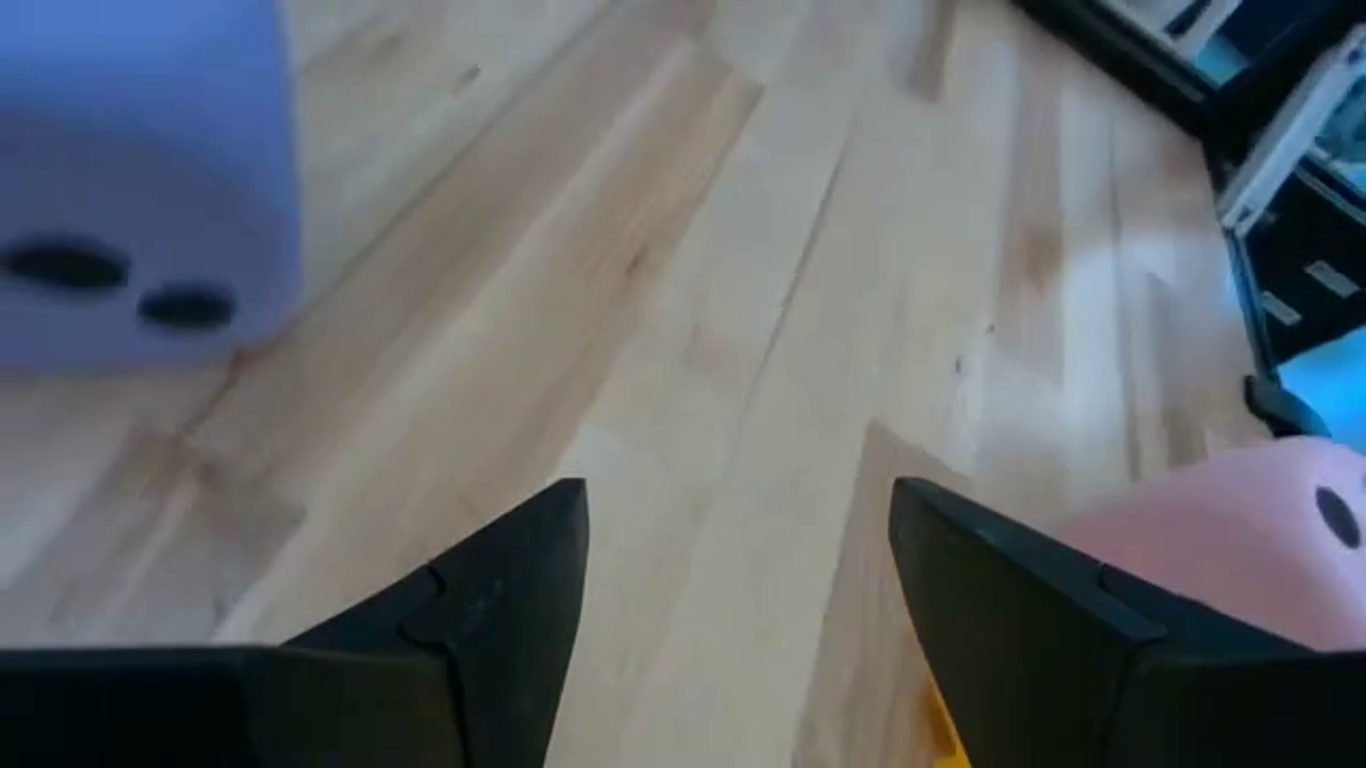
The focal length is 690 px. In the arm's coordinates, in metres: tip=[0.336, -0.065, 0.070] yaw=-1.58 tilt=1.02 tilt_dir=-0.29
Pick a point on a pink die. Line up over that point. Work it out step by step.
Pink die: at (1234, 532)
Spot straight below the gripper: (598, 638)
Offset right in the picture ~ 0.155 m
Offset up in the picture ~ 0.027 m
Picture right, in the arm's axes = (cos(yaw), sin(yaw)) = (cos(-1.58), sin(-1.58)) = (-0.009, -1.000)
Picture up, in the arm's axes = (-sin(yaw), cos(yaw)) = (1.000, -0.009)
Move = offset right * picture right + offset up * picture up = 0.155 * (-0.009, -1.000) + 0.027 * (1.000, -0.009) = (0.026, -0.155) m
Goal = tip + move = (0.336, -0.065) + (0.026, -0.155) = (0.362, -0.220) m
Length of the move = sqrt(0.026**2 + (-0.155)**2) = 0.157 m
Lined up to begin with (within 0.02 m)? 0.157 >= 0.02, so no
